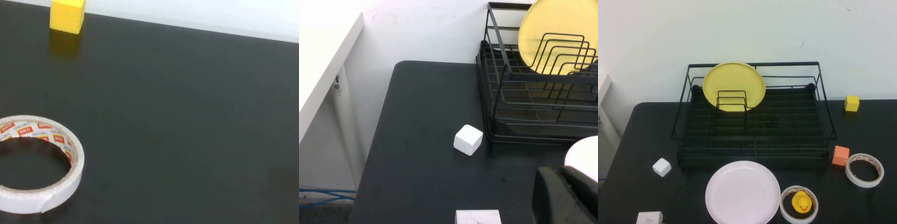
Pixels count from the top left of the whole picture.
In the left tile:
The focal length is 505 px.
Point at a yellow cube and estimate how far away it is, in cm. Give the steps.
Location: (68, 10)
Edges: (50, 7), (83, 14)
Size in pixels = √((83 - 50)² + (14 - 7)²) = 34 px
Real size ≈ 3.9 cm
Distance = focal length × real size / size in pixels = 505 × 3.9 / 34 = 57.9 cm
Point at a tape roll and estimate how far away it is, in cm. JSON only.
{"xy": [24, 163], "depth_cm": 43.3}
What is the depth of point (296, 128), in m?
0.544
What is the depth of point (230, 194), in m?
0.452
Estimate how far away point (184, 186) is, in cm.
44.8
